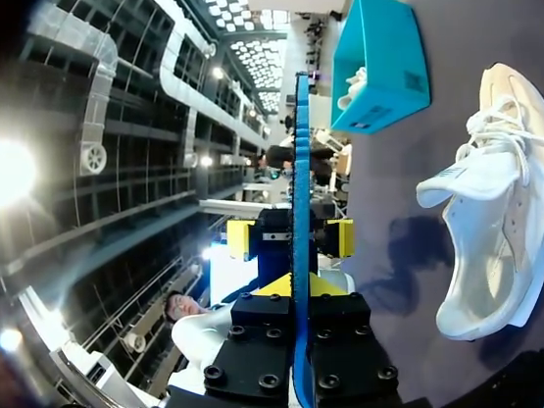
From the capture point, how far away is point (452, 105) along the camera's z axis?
21.1 cm

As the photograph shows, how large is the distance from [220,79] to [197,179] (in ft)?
12.933

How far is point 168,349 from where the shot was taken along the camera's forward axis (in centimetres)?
489.7

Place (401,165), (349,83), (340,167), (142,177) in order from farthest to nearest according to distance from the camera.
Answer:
(142,177), (340,167), (349,83), (401,165)

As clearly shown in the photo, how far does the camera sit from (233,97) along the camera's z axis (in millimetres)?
7608

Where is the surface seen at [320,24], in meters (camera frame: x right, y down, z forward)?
(1.333, -6.038, 4.819)

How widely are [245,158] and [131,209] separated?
4.779m

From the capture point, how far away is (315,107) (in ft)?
7.406

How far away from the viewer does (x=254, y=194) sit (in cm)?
778.2

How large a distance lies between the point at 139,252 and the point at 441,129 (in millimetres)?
6098

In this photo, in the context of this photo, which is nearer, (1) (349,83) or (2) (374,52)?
(2) (374,52)

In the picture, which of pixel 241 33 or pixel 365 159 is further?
pixel 241 33

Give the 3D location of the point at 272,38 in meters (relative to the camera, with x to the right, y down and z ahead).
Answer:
(-0.249, -5.891, 5.676)

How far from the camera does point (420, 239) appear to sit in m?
0.319

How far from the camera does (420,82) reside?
0.865 ft

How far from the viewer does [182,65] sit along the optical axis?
15.914 ft

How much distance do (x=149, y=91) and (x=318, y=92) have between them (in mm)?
5268

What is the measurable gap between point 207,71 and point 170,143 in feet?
9.886

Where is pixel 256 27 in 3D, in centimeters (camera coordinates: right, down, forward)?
(-85.2, -624.2, 539.6)

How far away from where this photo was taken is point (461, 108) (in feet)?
0.626

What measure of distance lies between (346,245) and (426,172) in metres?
0.259

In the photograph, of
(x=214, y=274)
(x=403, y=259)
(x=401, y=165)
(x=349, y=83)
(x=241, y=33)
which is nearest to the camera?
(x=403, y=259)

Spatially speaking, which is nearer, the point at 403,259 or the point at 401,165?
the point at 403,259
